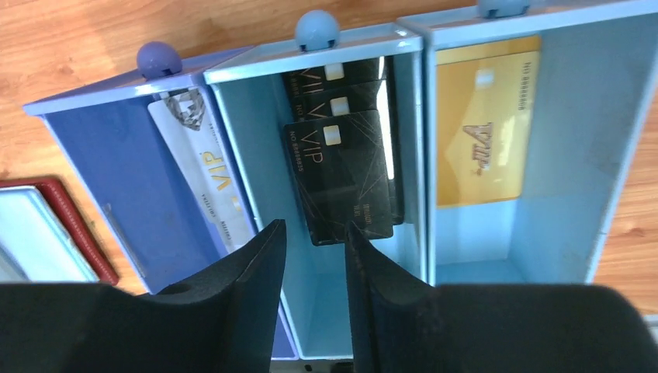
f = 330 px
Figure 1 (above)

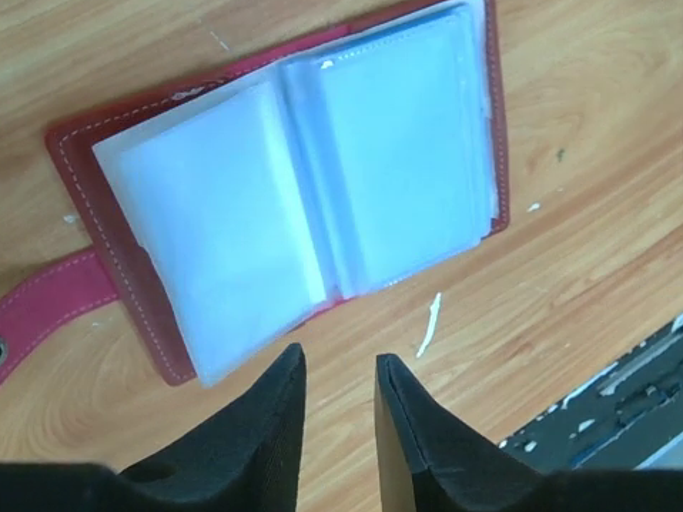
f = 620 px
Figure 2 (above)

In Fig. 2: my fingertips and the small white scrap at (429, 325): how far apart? 143 millimetres
